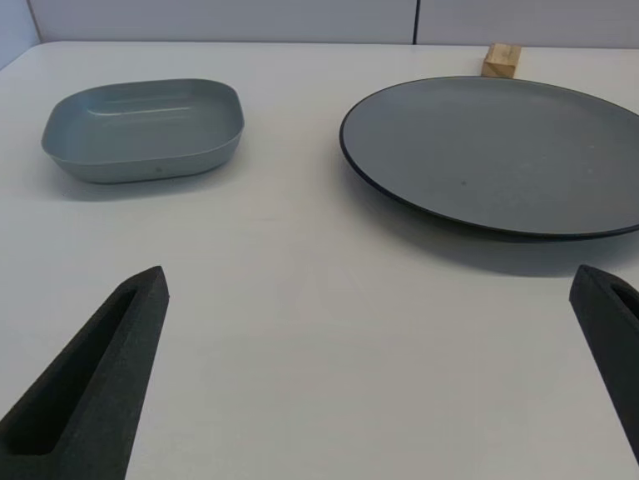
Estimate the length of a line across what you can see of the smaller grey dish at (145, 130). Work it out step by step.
Real span ≈ 13.6 cm
Edge pixels: (42, 140), (243, 120)
Span in the image = √((243 - 42)² + (140 - 120)²) = 202 px
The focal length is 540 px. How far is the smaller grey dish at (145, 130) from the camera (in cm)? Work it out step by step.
Depth = focal length · real span / span in the image = 540 · 13.6 / 202 = 36.4 cm
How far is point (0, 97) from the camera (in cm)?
45.6
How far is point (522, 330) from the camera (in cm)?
25.9
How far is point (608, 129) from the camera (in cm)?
38.7
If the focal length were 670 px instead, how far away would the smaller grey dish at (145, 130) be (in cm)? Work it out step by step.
Depth = focal length · real span / span in the image = 670 · 13.6 / 202 = 45.1 cm
